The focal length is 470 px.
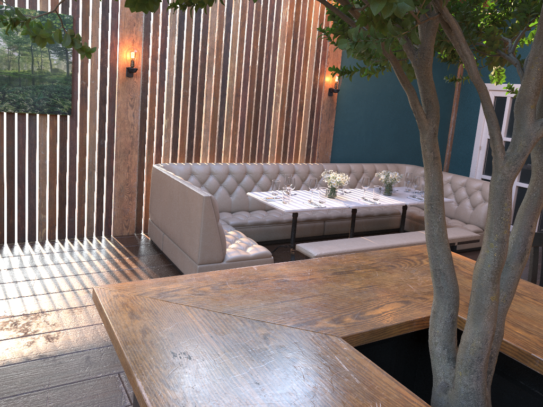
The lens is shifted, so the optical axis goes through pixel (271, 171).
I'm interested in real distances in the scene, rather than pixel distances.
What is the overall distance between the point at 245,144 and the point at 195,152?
0.69 meters

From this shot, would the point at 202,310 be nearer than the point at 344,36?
Yes

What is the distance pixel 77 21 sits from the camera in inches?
188

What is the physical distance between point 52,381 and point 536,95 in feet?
9.28

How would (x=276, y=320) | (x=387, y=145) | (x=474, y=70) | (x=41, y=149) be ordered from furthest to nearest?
1. (x=387, y=145)
2. (x=41, y=149)
3. (x=276, y=320)
4. (x=474, y=70)

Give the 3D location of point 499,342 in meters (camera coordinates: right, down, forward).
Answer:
(0.67, 0.50, 1.38)

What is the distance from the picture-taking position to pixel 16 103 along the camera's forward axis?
4562mm

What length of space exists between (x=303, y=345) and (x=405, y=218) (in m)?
4.69

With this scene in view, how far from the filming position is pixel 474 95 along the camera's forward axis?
25.0 ft

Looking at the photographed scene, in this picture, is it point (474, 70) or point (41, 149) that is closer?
point (474, 70)

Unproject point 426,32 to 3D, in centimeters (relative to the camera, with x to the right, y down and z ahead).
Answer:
(43, -39, 130)

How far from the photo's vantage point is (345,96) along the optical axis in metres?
6.71

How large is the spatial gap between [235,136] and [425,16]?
468 cm

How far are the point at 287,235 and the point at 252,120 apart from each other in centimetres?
152

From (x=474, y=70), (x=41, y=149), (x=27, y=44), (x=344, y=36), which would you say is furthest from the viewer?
(x=41, y=149)

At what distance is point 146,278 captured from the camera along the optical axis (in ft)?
13.9

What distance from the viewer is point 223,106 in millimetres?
5742

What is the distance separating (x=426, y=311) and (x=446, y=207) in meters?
5.09

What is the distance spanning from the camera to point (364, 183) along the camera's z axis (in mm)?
5244

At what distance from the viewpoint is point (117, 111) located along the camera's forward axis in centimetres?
512

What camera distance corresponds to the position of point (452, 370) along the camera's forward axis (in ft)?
4.49

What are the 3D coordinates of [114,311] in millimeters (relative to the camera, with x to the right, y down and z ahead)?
(-505, 450, 1507)
